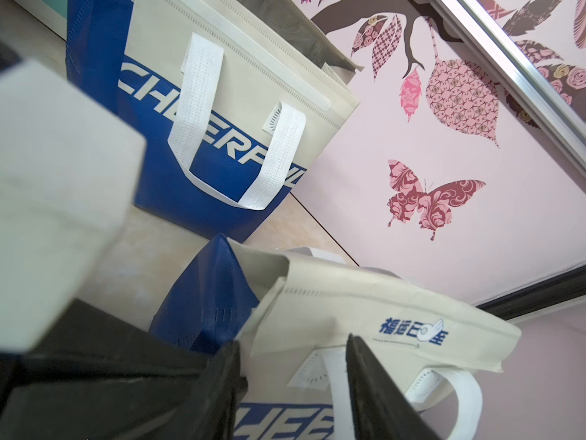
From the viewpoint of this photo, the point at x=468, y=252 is 53 cm away.
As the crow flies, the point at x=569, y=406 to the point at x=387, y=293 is 50 cm.
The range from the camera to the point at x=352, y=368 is 9 cm.
